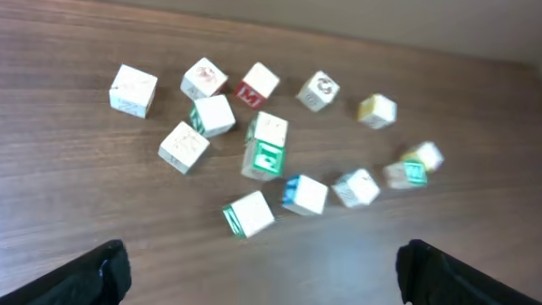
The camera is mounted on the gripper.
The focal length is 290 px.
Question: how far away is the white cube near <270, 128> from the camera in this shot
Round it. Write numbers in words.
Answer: Twenty-nine centimetres.

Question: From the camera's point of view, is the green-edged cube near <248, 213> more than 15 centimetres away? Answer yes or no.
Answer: Yes.

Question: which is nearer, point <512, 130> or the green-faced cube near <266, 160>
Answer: The green-faced cube near <266, 160>.

